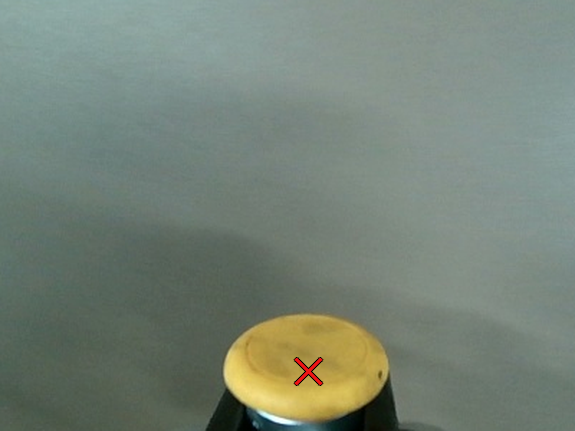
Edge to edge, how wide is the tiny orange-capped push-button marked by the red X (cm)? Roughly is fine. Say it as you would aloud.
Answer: four centimetres
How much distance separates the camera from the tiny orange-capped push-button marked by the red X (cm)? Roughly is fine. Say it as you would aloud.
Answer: twelve centimetres
